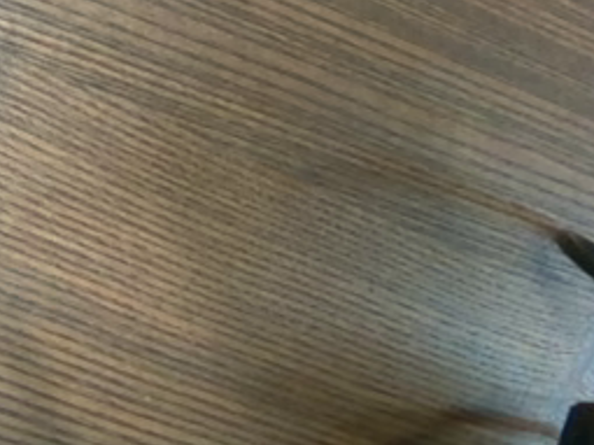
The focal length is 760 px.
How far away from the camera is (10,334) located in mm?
159

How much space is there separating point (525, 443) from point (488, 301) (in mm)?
40

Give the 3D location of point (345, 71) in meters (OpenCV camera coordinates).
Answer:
(0.011, -0.035, 0.177)

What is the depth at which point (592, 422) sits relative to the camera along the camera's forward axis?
0.095m

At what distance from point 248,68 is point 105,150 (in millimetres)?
37

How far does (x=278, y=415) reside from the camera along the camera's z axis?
184 millimetres

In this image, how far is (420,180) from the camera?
0.615ft

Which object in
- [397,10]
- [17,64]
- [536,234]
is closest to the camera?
[17,64]

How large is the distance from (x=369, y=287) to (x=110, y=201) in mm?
66

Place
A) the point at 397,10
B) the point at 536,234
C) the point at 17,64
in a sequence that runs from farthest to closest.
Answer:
1. the point at 536,234
2. the point at 397,10
3. the point at 17,64

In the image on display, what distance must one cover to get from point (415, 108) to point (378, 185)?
21mm

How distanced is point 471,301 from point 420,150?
0.041 m

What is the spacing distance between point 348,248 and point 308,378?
3.2 cm

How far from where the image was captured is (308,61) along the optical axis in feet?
0.568

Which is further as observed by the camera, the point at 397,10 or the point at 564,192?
the point at 564,192

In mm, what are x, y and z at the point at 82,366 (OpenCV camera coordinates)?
(-48, 32, 166)

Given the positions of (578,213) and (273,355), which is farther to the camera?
(578,213)

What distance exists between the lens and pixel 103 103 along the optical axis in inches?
6.25

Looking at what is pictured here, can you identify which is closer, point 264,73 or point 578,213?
point 264,73

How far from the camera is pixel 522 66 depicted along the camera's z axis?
0.631 ft

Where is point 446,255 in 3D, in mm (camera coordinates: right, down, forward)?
(36, 8, 193)

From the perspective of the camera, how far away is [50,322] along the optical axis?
0.162m

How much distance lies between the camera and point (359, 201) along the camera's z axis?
0.599 feet
